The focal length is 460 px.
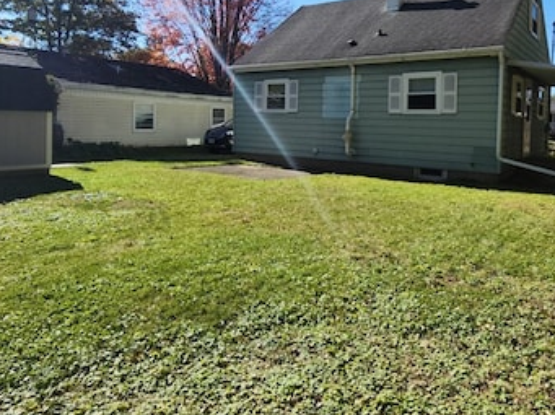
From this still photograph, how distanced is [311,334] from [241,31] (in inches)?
1001

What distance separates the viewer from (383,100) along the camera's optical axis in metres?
11.2

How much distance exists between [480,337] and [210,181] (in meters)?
7.14

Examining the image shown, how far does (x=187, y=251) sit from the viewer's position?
4.99 metres

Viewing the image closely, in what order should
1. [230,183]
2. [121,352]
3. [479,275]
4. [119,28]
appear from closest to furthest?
[121,352] < [479,275] < [230,183] < [119,28]

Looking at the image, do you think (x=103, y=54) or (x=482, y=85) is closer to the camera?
(x=482, y=85)

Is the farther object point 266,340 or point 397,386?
point 266,340

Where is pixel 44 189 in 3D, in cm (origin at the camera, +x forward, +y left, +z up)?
(898, 417, 41)

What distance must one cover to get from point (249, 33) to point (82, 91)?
488 inches

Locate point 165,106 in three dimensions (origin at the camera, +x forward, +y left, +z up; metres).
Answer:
(19.06, 4.52, 4.23)

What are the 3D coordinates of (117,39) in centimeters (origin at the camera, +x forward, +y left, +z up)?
(2925, 1003, 1077)

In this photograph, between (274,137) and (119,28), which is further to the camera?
(119,28)

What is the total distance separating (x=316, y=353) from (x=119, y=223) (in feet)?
12.9

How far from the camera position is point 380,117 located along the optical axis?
11351 mm

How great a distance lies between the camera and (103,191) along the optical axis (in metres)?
8.60

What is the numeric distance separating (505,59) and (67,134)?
1436 centimetres

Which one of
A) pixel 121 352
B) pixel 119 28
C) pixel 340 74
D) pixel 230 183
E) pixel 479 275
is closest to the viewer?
pixel 121 352

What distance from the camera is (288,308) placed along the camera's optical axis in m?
3.66

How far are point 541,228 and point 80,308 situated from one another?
17.2ft

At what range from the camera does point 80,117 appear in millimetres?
17057

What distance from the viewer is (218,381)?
2.80m

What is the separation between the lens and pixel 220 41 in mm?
25973

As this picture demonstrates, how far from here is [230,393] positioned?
8.86ft
